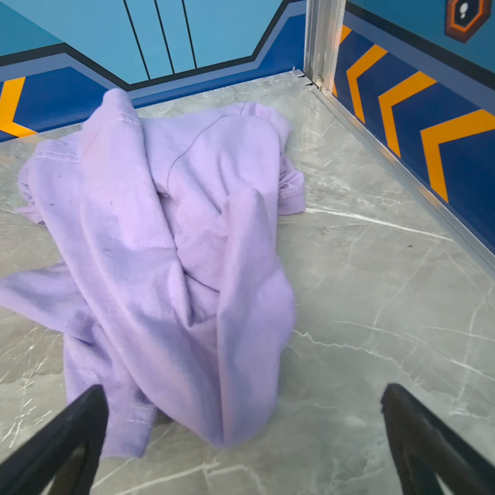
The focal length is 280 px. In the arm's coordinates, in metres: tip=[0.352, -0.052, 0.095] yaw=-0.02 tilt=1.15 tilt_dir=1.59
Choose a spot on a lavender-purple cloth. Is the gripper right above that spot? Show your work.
Lavender-purple cloth: pixel (166, 239)
Where the gripper would land: (253, 424)
Offset right in the picture: about -0.058 m
Offset up in the picture: about 0.105 m
Picture right, in the arm's axes = (cos(yaw), sin(yaw)) = (cos(-0.02), sin(-0.02)) = (1.000, -0.020)
Picture up, in the arm's axes = (-sin(yaw), cos(yaw)) = (0.020, 1.000)
Move = offset right * picture right + offset up * picture up = -0.058 * (1.000, -0.020) + 0.105 * (0.020, 1.000) = (-0.056, 0.106) m
Goal = tip + move = (0.352, -0.052) + (-0.056, 0.106) = (0.296, 0.054) m
Length of the move = sqrt((-0.056)^2 + 0.106^2) = 0.120 m
Lined up (within 0.02 m)? 0.120 >= 0.02, so no
